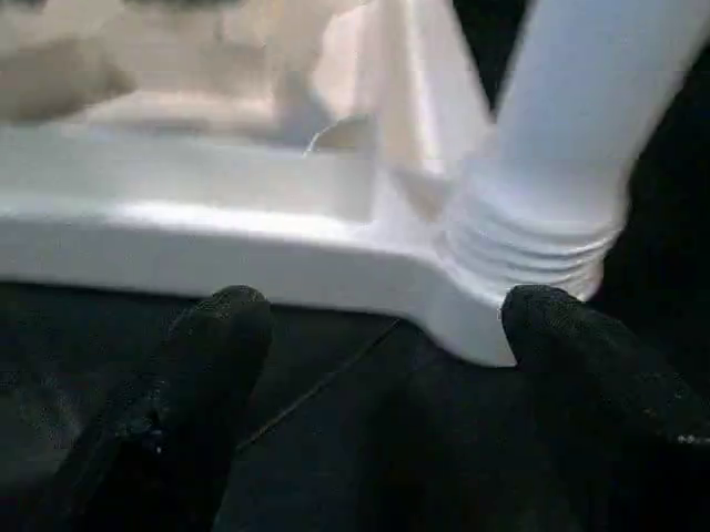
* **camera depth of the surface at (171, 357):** 2.9 in.
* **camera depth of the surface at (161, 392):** 2.6 in.
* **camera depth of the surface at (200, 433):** 2.7 in.
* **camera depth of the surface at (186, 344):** 3.0 in.
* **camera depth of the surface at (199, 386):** 2.8 in.
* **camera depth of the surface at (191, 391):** 2.7 in.
